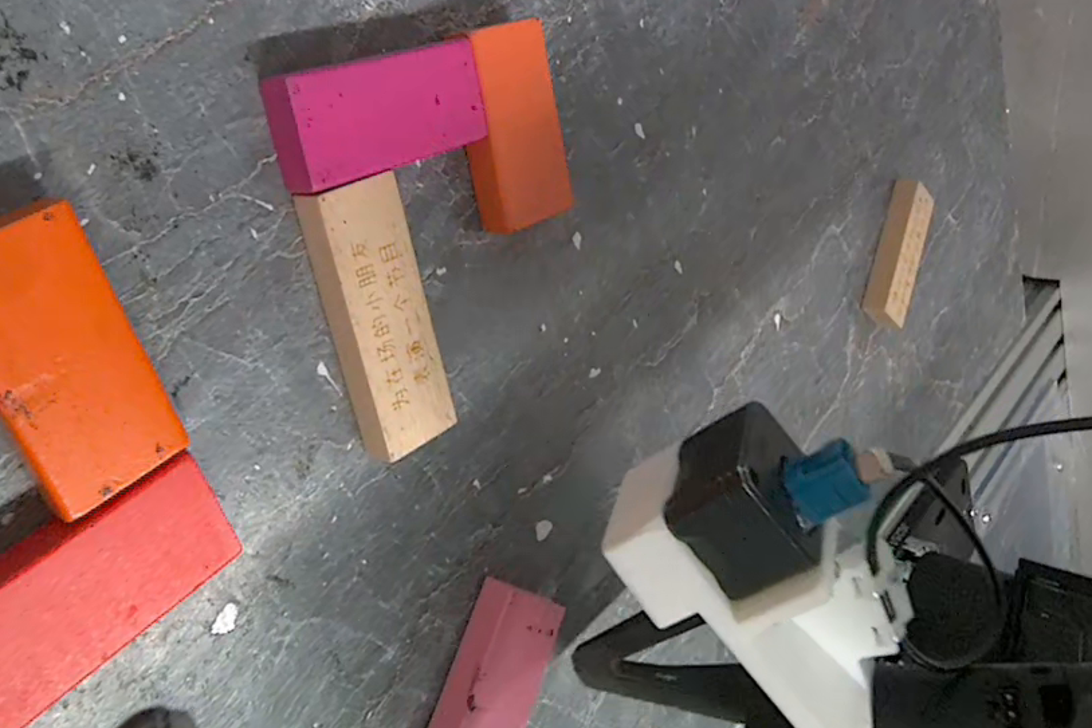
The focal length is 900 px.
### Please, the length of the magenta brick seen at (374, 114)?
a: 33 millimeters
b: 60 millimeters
b

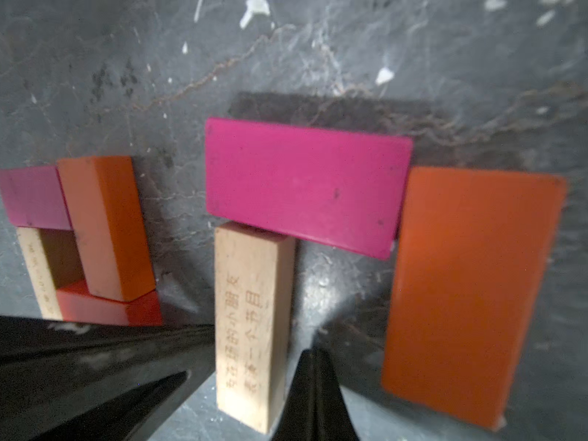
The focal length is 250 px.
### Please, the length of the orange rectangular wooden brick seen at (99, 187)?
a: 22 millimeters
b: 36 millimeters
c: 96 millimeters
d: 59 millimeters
d

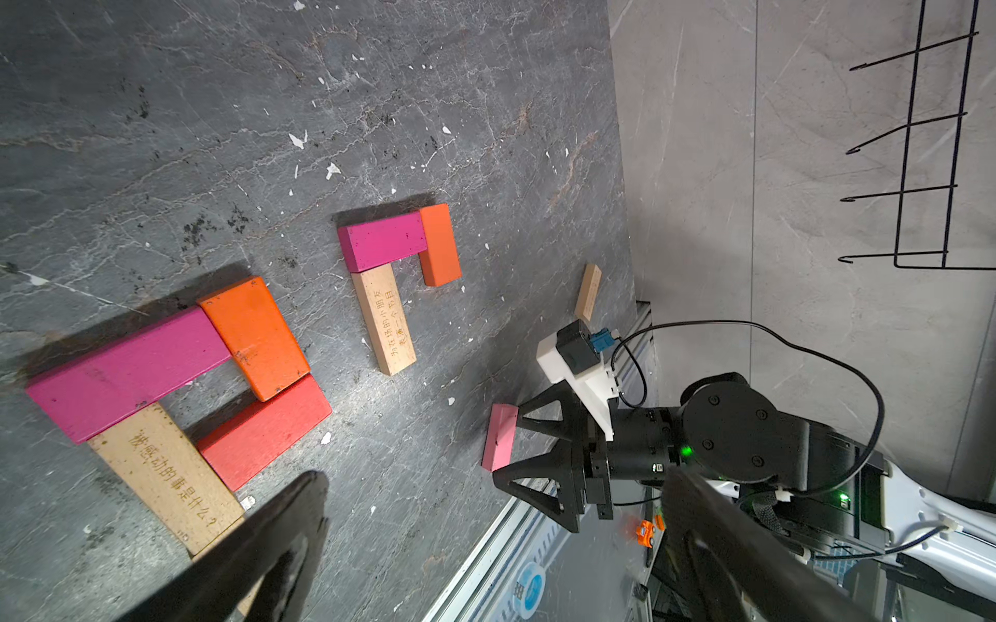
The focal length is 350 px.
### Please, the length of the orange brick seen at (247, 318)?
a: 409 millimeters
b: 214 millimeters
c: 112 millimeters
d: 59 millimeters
d

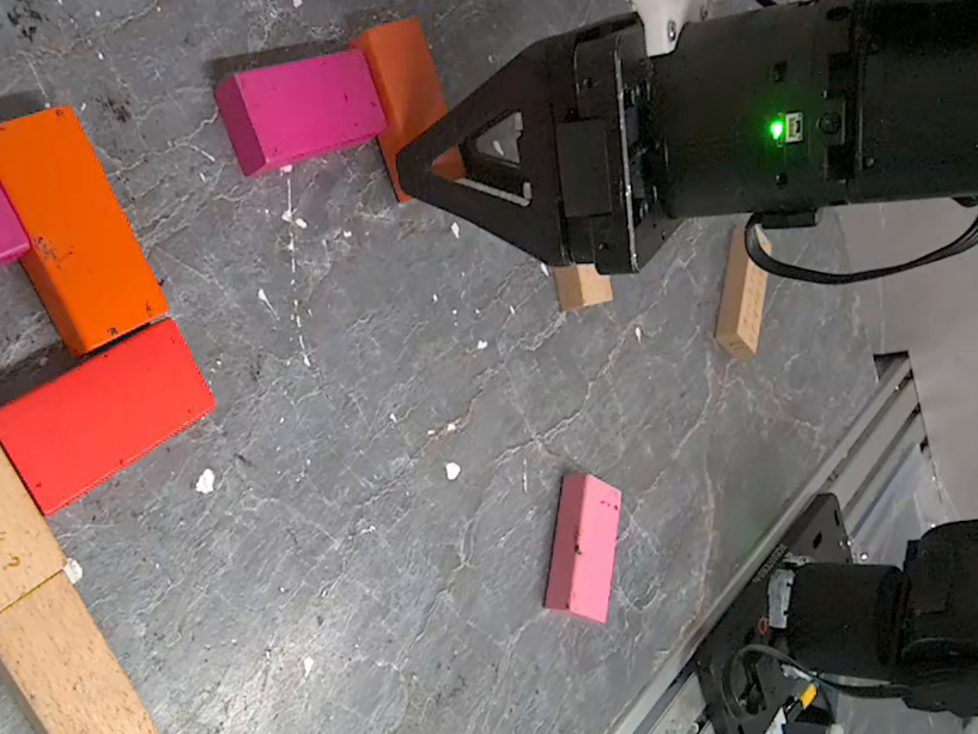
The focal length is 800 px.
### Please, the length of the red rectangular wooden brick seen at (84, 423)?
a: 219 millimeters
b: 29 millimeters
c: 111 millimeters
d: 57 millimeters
d

